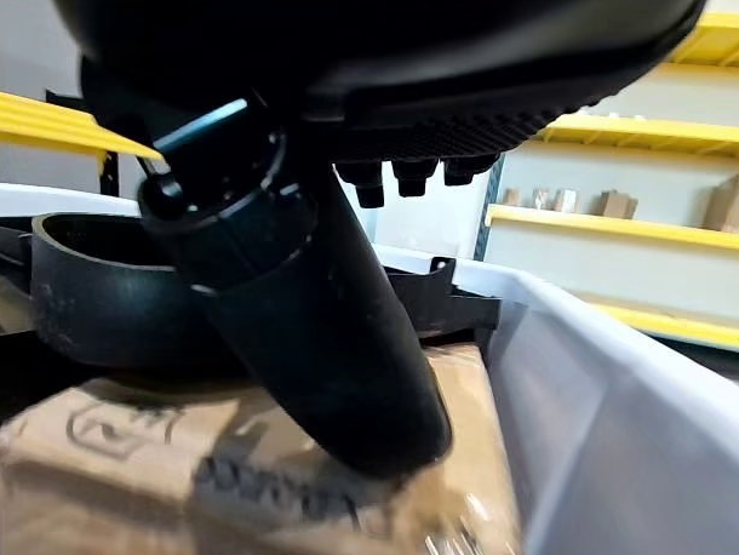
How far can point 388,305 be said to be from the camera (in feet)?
0.26

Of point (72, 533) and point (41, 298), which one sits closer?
point (72, 533)

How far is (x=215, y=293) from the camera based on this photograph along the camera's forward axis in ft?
0.21

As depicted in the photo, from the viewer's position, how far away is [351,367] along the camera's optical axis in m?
0.07

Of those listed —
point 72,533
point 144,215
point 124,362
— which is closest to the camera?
point 144,215

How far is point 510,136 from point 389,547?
9.5cm

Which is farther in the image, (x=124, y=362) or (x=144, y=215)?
(x=124, y=362)

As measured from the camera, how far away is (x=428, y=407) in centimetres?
8.9

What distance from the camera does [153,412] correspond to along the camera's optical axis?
4.24 inches

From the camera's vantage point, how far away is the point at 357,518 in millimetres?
88

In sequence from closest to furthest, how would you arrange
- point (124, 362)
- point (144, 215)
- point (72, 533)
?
point (144, 215)
point (72, 533)
point (124, 362)

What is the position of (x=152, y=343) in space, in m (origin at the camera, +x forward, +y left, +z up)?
(0.118, 0.069, -0.021)

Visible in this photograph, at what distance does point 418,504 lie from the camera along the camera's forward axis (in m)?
0.09

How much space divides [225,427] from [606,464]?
0.469ft

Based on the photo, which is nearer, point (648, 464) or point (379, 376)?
point (379, 376)

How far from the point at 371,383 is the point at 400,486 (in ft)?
0.12

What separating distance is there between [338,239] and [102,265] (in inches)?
3.61

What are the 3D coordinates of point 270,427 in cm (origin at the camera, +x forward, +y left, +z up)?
(10.9, 2.9, -4.5)

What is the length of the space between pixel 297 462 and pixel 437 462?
0.127 feet

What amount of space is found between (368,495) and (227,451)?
4.0 centimetres

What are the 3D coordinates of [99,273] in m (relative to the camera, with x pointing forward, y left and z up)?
(0.116, 0.084, 0.001)

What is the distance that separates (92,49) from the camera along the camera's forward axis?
0.159ft

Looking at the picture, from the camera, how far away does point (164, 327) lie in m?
0.12
